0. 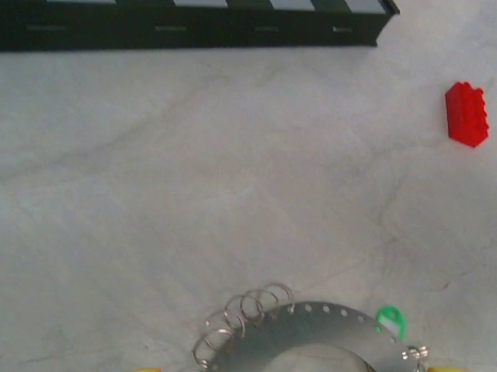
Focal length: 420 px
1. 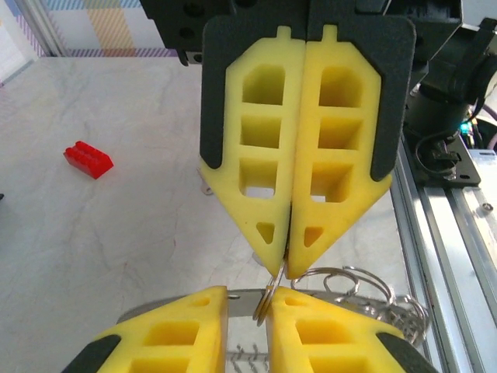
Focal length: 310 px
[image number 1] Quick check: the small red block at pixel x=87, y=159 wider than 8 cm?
No.

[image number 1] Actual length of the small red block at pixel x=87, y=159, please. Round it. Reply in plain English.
The longest measurement of the small red block at pixel x=87, y=159 is around 6 cm.

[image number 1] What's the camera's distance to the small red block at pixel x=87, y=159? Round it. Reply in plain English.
Looking through the camera, the small red block at pixel x=87, y=159 is about 40 cm away.

